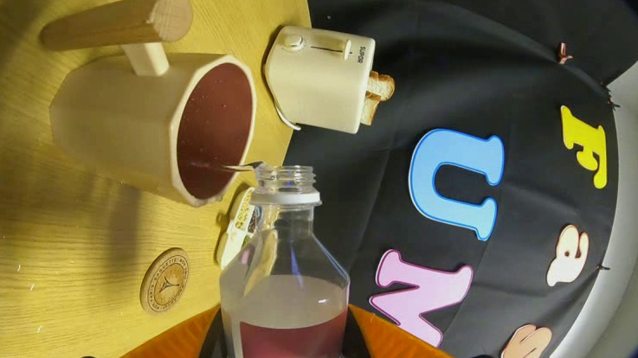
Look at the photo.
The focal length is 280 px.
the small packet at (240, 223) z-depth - 0.42 m
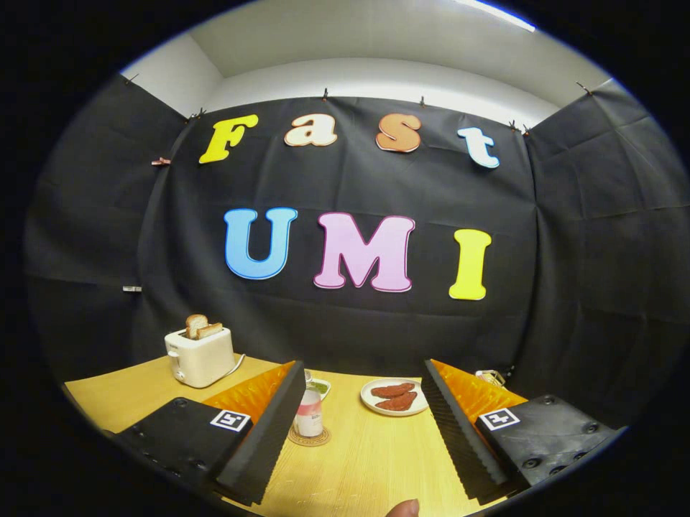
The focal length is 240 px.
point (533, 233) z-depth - 0.76 m
